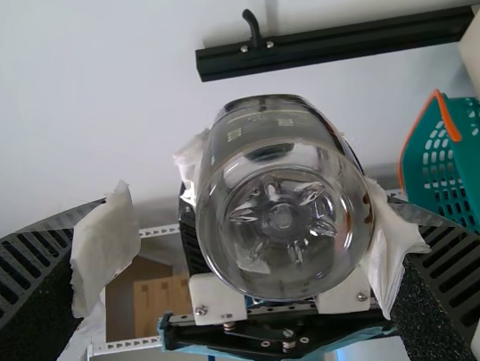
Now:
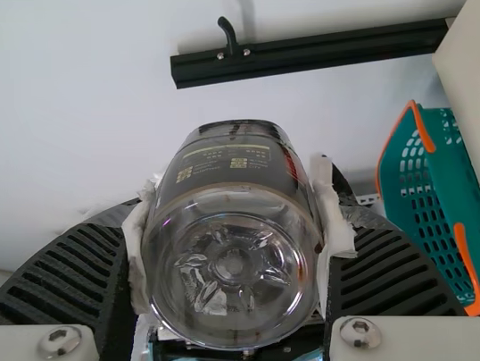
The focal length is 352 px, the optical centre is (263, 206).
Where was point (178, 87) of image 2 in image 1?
[203, 80]
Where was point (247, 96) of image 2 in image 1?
[270, 89]
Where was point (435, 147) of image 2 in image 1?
[461, 137]
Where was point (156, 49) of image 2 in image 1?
[179, 45]
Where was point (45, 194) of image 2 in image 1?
[74, 188]
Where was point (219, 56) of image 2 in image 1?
[243, 49]
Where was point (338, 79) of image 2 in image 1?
[361, 71]
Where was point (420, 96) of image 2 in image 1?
[445, 86]
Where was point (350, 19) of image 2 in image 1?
[373, 9]
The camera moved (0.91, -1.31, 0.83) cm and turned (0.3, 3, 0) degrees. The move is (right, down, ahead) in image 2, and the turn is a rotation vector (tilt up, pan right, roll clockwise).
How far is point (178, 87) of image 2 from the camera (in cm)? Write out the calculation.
In image 1: (203, 80)
Lens distortion: small
Without the rotation = (203, 80) rotated by (-0.3, -3, 0) degrees = (184, 81)
Parallax in x = 184 − 178 = 6 px, too small to triangulate
Depth ≈ 59.9 cm
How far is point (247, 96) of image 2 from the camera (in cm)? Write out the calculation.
In image 1: (270, 89)
Lens distortion: small
Without the rotation = (270, 89) rotated by (-0.3, -3, 0) degrees = (252, 91)
Parallax in x = 252 − 247 = 5 px, too small to triangulate
Depth ≈ 72.9 cm
